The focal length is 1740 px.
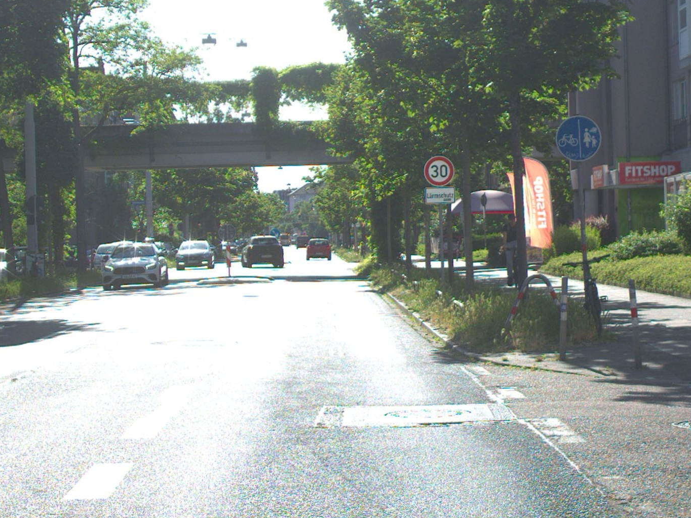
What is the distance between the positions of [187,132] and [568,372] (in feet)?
176

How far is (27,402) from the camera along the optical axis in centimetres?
1560

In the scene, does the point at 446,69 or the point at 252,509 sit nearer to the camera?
the point at 252,509

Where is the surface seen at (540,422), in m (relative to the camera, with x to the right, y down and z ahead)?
(1.47, 1.22, 13.09)

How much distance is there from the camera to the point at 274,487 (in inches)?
398

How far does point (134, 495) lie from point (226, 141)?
206 ft

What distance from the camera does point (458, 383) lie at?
17.4m

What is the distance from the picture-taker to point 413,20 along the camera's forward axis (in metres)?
30.5

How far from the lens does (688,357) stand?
64.3ft

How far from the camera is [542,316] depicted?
22573mm

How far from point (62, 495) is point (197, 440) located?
8.32 feet

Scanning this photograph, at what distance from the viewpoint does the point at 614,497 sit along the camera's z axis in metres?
9.73

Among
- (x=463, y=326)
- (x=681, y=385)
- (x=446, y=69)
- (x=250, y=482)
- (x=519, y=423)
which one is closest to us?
(x=250, y=482)

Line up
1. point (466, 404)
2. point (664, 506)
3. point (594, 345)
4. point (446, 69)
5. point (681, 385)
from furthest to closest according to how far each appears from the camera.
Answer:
point (446, 69) → point (594, 345) → point (681, 385) → point (466, 404) → point (664, 506)

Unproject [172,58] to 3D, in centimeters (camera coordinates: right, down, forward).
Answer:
(-654, -752, 6557)

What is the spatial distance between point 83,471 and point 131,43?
55.7 meters

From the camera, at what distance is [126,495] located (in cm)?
995

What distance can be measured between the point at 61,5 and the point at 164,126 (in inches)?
1263

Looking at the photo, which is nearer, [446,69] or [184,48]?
[446,69]

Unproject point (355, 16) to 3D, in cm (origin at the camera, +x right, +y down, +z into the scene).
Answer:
(18, -423, 3045)

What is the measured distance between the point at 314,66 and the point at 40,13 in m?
33.8

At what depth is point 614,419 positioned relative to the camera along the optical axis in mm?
13187

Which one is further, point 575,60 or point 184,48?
point 184,48
